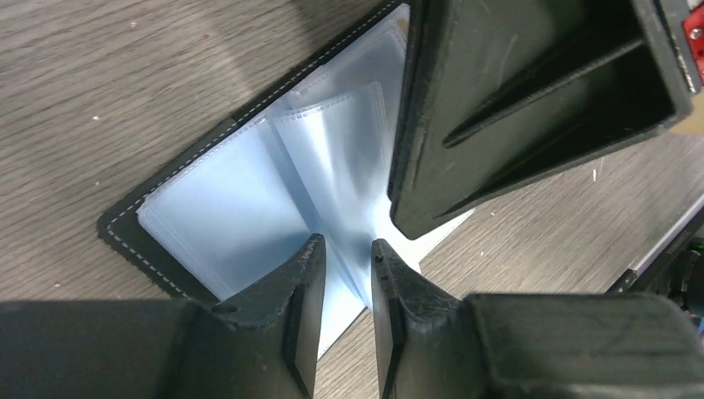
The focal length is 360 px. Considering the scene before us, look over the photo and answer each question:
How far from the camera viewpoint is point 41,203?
111mm

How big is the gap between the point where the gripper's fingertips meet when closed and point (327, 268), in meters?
0.014

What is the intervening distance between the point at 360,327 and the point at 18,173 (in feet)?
0.468

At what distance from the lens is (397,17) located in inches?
6.02

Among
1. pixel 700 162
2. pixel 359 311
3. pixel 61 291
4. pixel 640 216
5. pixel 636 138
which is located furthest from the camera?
pixel 700 162

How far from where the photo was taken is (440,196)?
0.366 ft

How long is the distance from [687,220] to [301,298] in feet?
1.281

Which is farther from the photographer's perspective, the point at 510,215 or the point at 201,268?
the point at 510,215

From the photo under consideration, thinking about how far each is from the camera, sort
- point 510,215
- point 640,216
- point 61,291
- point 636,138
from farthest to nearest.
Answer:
point 640,216 → point 510,215 → point 61,291 → point 636,138

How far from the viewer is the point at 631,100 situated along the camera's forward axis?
0.091 m

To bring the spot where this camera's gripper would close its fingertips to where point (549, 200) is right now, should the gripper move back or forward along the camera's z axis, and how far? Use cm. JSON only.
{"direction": "forward", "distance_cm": 7.6}

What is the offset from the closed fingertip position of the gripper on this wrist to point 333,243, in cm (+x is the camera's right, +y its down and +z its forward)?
(-0.5, -0.1, 0.2)

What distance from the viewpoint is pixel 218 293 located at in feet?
0.441

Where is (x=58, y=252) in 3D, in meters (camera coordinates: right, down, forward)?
(-0.095, 0.016, 0.115)

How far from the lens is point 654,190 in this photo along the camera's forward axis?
285 mm

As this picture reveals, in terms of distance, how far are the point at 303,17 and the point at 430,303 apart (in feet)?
0.387

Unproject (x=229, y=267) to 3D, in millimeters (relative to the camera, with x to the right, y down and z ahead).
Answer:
(-46, 24, 134)

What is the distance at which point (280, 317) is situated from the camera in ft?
0.215

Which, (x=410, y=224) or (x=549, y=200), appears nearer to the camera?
(x=410, y=224)

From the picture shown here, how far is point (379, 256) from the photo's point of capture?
11.7cm

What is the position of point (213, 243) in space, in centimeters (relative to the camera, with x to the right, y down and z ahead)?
(-5.0, 1.5, 13.0)

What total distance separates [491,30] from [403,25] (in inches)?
3.05

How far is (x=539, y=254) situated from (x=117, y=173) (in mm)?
231

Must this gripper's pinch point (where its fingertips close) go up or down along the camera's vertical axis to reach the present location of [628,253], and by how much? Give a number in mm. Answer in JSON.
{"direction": "down", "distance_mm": 22}

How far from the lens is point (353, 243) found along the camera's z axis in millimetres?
153

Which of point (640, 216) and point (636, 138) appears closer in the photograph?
point (636, 138)

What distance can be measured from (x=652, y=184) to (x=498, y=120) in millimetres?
275
